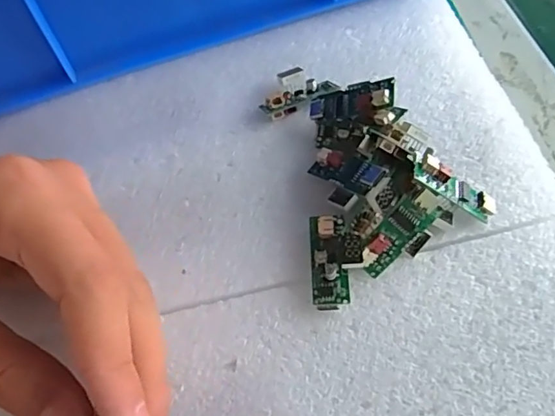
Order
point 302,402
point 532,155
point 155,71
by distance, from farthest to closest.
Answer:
point 155,71 > point 532,155 > point 302,402

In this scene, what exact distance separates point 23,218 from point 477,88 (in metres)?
0.208

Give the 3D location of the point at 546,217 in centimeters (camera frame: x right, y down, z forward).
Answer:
(11.0, 0.4, 21.4)

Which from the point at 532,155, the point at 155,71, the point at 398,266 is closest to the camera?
the point at 398,266

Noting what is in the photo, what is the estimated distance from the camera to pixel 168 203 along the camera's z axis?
0.747 feet

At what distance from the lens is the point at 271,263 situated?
0.211 meters

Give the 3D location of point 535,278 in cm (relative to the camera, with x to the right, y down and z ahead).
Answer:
(10.0, 2.7, 20.2)

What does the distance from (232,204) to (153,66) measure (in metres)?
0.093

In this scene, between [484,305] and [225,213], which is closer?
[484,305]

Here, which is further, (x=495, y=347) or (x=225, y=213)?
(x=225, y=213)

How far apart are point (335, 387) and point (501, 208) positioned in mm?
102

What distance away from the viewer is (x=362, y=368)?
0.621 ft

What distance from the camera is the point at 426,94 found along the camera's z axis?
0.830 ft

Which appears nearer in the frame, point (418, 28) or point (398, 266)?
point (398, 266)

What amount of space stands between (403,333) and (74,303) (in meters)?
0.118

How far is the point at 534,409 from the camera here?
18.2 centimetres

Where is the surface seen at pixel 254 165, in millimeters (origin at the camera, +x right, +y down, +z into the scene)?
(-11, -19, 236)

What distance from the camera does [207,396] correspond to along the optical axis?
0.610 ft

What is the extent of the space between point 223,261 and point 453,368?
0.316ft

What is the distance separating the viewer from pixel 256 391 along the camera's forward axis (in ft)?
0.611

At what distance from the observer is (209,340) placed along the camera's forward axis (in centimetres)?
19.6

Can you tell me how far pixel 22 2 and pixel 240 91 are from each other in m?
0.104

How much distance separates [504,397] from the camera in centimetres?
18.4
